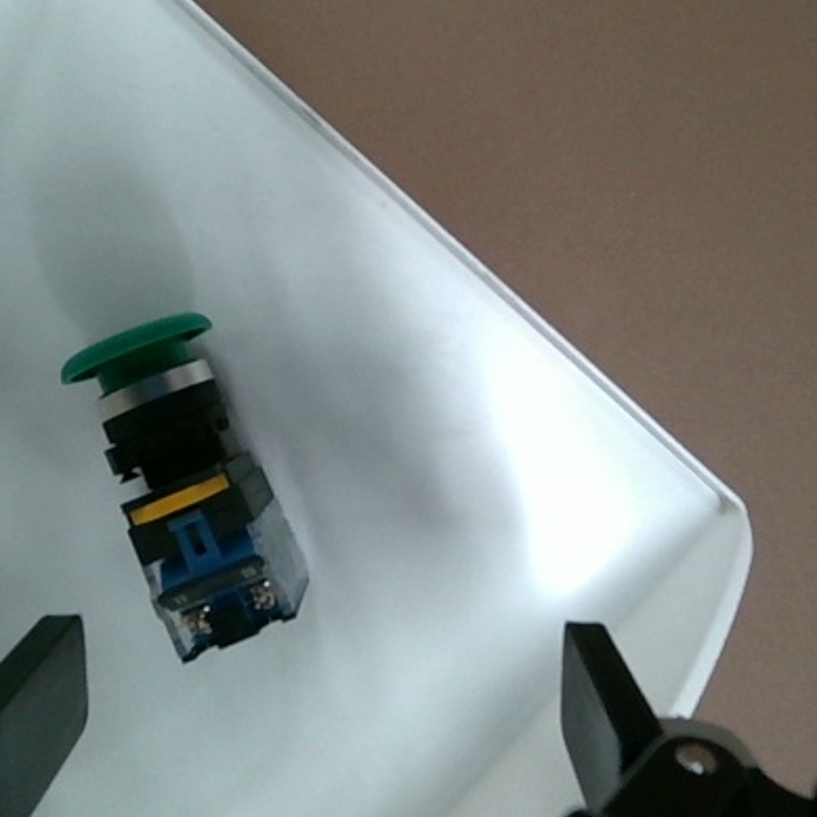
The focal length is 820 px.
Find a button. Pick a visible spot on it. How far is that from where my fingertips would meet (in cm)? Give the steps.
Where the fingertips would meet: pixel (331, 641), depth: about 16.4 cm
Button: pixel (181, 479), depth: about 18.7 cm
Ahead = object depth - fingertip depth = 18.7 - 16.4 = 2.3 cm
Right of the fingertips: about -3.6 cm
Down from the fingertips: about -2.9 cm
Distance = sqrt(ahead^2 + right^2 + down^2) = sqrt(2.3^2 + (-3.6)^2 + (-2.9)^2) = 5.2 cm
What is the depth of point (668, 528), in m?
0.22
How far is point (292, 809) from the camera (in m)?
0.23
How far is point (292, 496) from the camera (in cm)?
22.5
